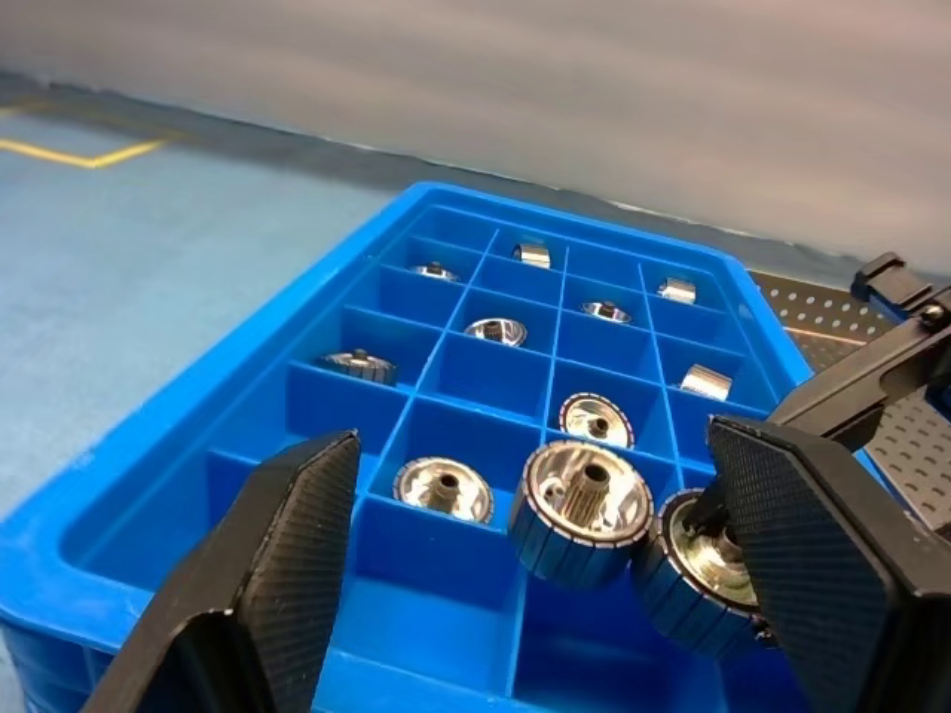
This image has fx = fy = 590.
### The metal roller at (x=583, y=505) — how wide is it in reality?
3.3 cm

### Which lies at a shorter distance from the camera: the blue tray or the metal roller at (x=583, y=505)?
the metal roller

